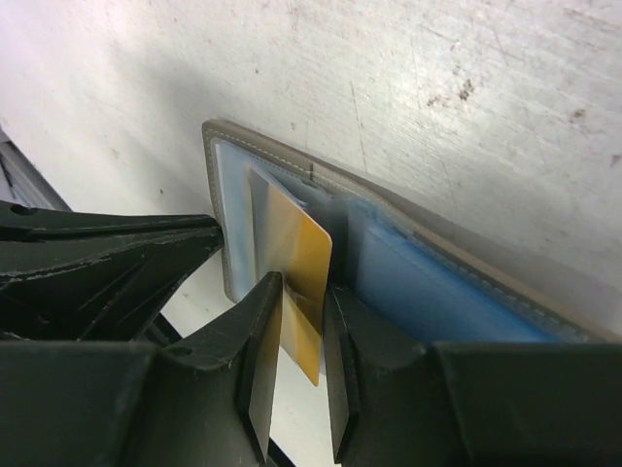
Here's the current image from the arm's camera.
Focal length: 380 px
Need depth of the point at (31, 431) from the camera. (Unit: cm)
2.9 cm

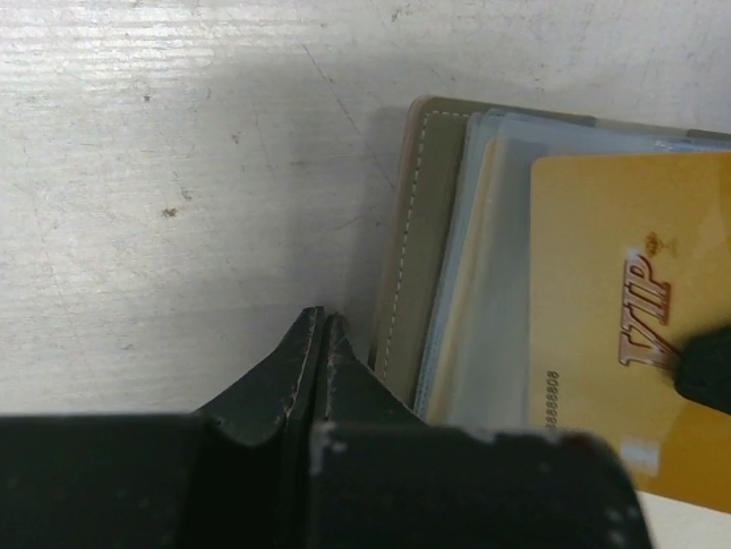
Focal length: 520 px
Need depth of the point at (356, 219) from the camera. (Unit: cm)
14.5 cm

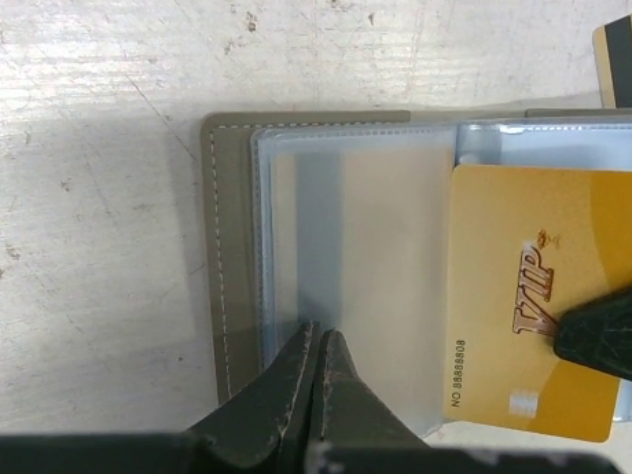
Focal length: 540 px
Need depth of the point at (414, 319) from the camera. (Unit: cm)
15.7 cm

